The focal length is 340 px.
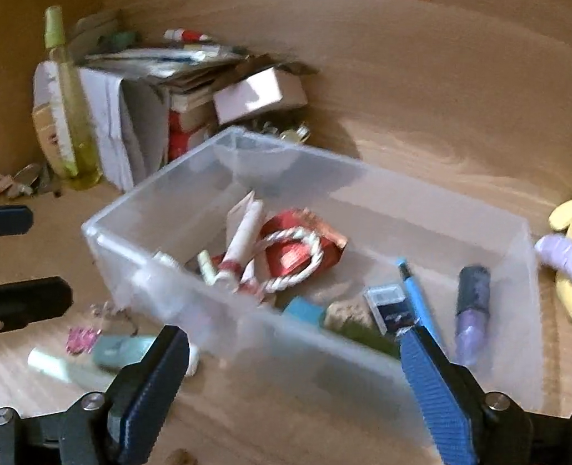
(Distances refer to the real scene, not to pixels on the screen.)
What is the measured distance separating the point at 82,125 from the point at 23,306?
11.59 inches

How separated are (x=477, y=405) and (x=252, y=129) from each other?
0.32m

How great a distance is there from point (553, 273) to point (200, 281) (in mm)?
332

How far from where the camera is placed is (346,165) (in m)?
0.26

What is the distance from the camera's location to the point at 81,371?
178 millimetres

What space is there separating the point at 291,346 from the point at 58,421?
0.10m

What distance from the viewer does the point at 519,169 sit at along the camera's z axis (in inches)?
11.47

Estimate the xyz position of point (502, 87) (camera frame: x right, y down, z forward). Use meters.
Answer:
(0.205, -0.141, 0.259)

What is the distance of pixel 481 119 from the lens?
288 millimetres

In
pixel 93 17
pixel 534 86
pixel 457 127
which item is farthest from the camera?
pixel 93 17

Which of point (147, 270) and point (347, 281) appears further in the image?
point (347, 281)

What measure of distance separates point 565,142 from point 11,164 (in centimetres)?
67.8

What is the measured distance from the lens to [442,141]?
32.1cm

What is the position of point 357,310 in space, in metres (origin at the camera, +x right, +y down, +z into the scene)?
(0.048, 0.052, 0.222)

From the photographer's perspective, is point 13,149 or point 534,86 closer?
point 534,86

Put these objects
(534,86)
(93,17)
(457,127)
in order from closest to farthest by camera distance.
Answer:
(534,86) → (457,127) → (93,17)

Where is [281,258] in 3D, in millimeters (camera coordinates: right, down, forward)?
(-3, 18, 243)

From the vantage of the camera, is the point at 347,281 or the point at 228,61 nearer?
the point at 347,281

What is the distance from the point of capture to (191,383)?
0.625 ft

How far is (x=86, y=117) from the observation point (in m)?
0.32

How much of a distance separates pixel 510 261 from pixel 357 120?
219mm

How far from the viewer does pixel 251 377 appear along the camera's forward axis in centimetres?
19.6

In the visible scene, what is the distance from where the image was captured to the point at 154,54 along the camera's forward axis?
0.30 m
